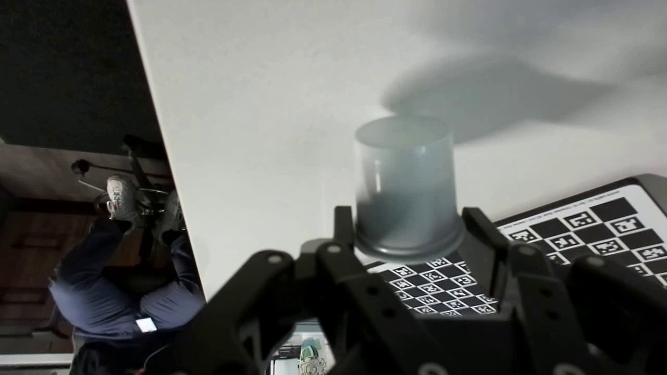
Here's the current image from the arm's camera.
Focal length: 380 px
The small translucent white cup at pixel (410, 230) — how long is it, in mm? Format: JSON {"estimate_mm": 59}
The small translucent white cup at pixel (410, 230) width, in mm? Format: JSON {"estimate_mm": 38}
